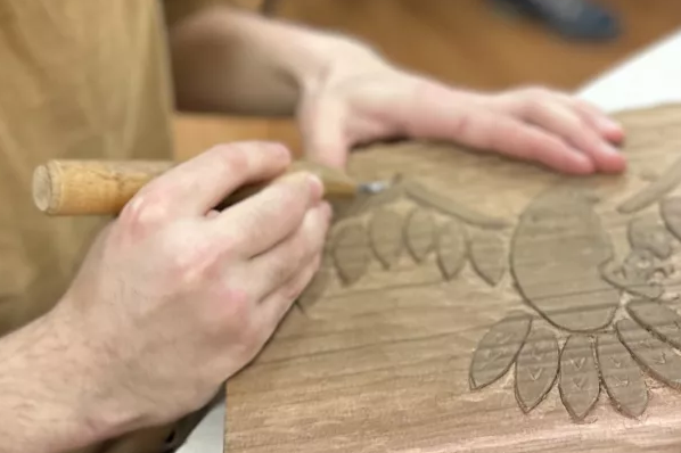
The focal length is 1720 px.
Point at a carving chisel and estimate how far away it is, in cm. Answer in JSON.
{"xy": [126, 182], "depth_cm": 94.2}
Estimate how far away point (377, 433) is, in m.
0.896
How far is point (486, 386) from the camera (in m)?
0.905
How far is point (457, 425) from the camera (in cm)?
89.3
